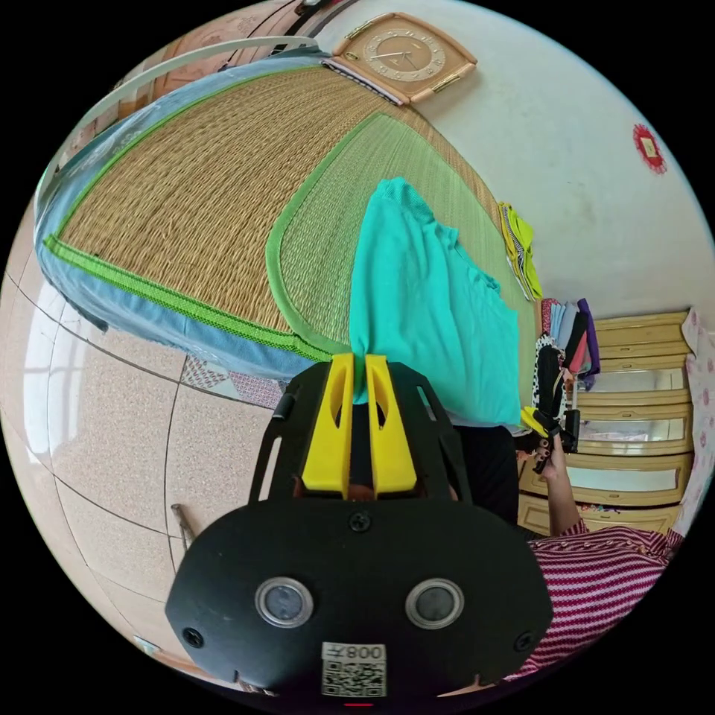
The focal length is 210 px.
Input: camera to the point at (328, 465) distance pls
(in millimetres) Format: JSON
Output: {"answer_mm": 66}
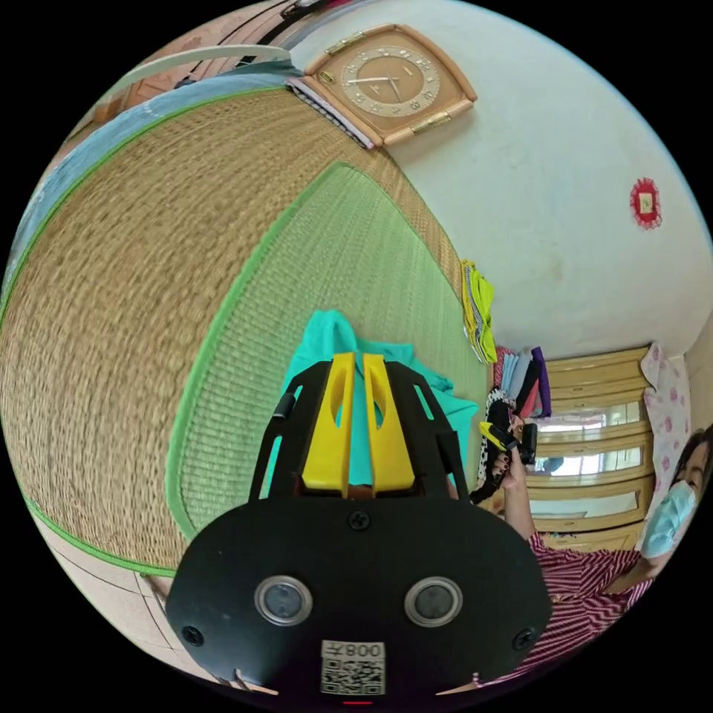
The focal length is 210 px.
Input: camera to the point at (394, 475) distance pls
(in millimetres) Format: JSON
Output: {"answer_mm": 63}
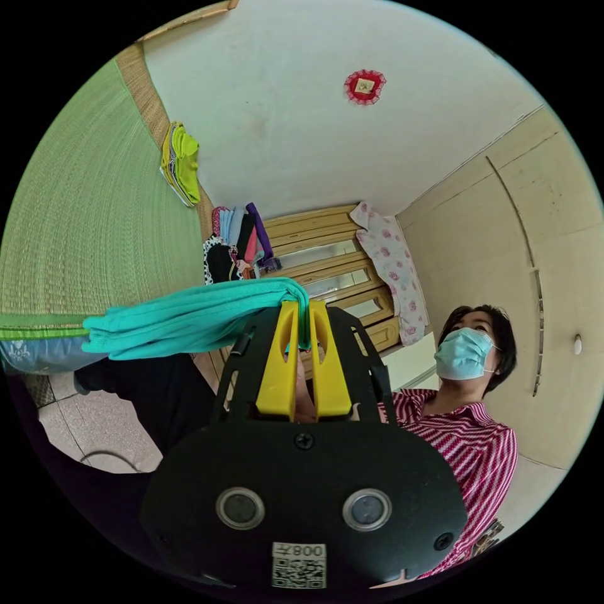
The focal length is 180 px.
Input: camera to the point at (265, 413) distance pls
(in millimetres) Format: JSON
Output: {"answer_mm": 61}
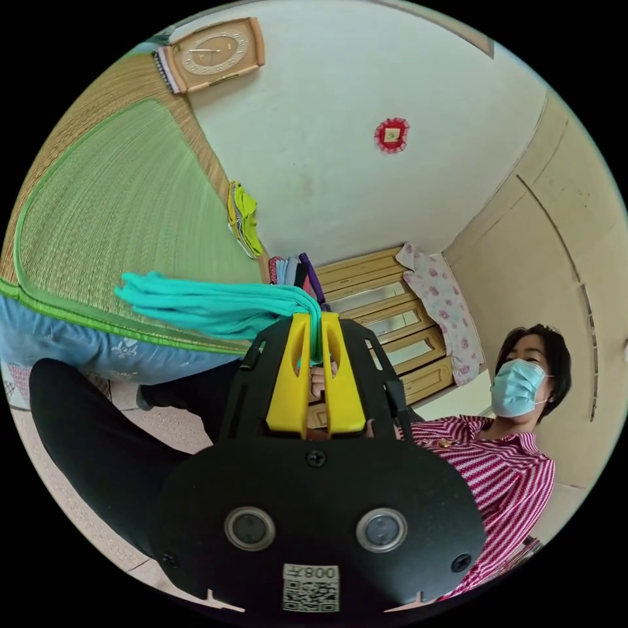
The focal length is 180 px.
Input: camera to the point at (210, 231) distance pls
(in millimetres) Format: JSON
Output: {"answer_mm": 541}
